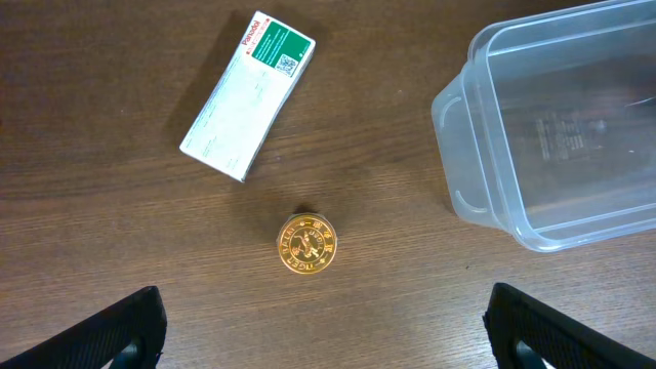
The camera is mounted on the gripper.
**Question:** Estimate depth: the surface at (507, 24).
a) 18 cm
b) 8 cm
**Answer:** a) 18 cm

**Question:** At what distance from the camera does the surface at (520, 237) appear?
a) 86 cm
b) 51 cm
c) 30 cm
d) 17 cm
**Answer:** d) 17 cm

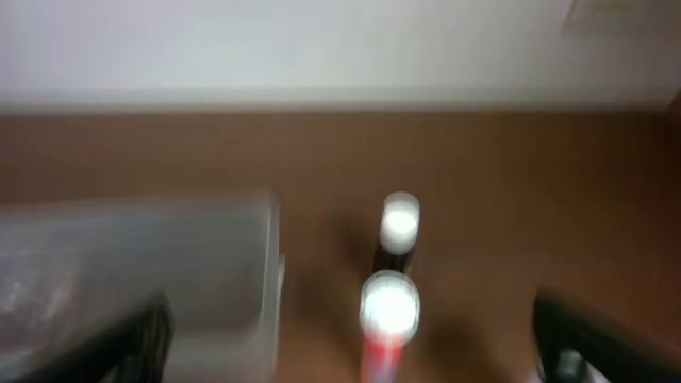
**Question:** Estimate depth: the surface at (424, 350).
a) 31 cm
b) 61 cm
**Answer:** a) 31 cm

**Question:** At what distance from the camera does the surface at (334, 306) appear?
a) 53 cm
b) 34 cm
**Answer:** b) 34 cm

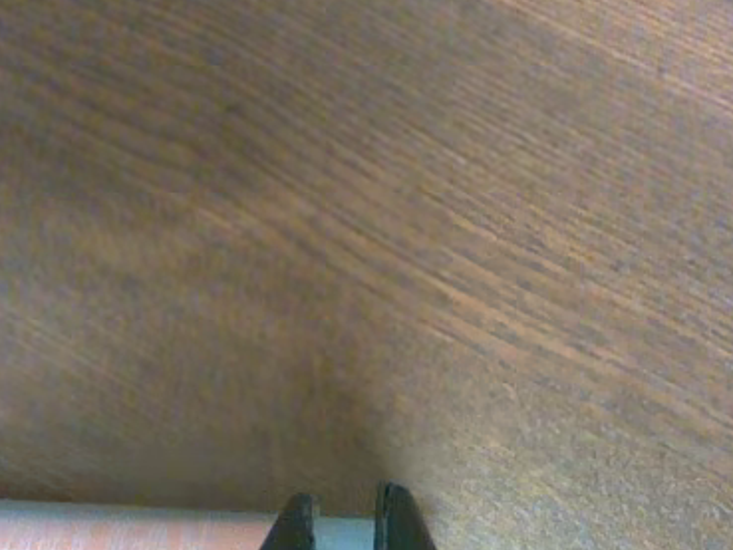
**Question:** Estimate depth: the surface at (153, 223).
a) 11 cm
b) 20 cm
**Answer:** b) 20 cm

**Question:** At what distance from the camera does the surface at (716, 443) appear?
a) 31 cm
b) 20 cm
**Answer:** b) 20 cm

